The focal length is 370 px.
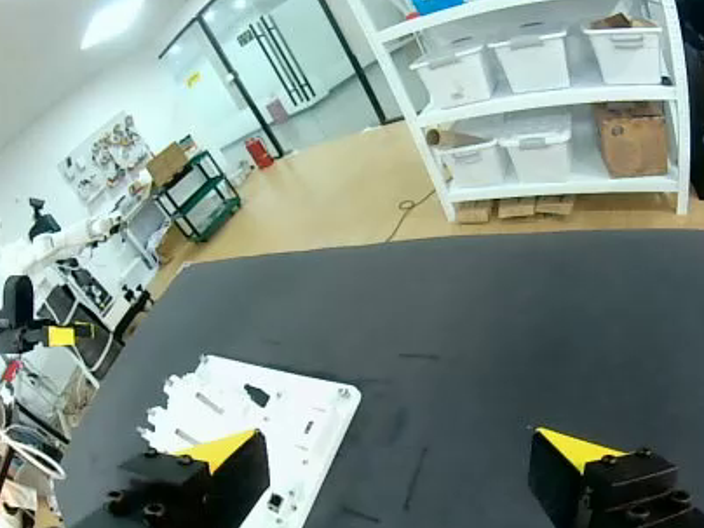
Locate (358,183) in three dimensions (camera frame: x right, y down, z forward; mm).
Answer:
(31, -543, 2464)

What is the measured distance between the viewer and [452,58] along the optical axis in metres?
1.227

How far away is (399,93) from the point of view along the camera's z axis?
1413 mm

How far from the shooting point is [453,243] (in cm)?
44.8

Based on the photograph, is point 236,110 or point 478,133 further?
point 236,110

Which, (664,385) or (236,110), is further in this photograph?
(236,110)

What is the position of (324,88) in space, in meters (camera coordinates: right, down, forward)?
(-0.319, -1.734, 3.347)

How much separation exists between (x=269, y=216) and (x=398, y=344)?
257.0 cm

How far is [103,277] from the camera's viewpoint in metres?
3.119

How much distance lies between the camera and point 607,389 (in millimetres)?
222

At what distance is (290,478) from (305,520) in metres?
0.048

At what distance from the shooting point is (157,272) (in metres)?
3.339

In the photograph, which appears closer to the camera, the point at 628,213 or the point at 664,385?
the point at 664,385

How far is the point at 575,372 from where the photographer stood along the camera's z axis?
0.816 ft

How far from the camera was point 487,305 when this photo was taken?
351 mm

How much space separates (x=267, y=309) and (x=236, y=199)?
2.932 m

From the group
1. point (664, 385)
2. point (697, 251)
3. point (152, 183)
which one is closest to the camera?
point (664, 385)

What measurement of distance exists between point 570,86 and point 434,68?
1.724 feet

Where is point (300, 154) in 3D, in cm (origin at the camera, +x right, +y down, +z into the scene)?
(-56.4, -116.1, 377.1)

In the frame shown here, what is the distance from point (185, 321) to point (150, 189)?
10.485 feet

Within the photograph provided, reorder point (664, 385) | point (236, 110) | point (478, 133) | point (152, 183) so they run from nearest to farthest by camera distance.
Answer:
point (664, 385), point (478, 133), point (152, 183), point (236, 110)

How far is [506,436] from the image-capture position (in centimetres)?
24.2

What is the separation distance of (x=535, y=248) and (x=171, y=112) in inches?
178.66
